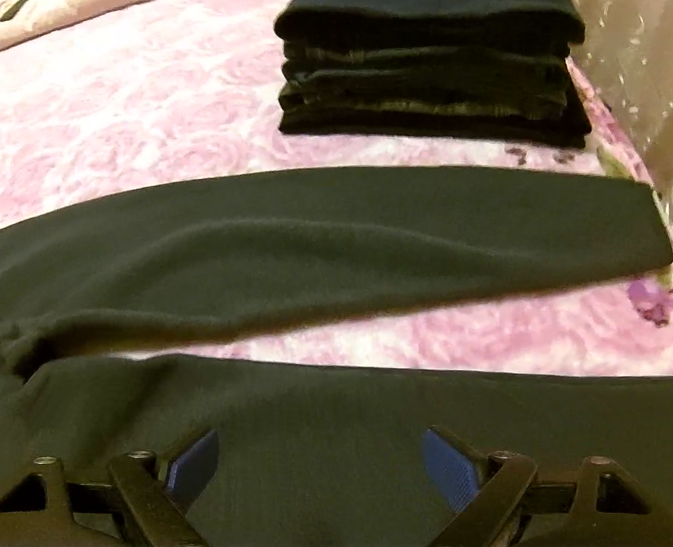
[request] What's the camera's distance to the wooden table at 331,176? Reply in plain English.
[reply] I don't see the wooden table anywhere in the frame.
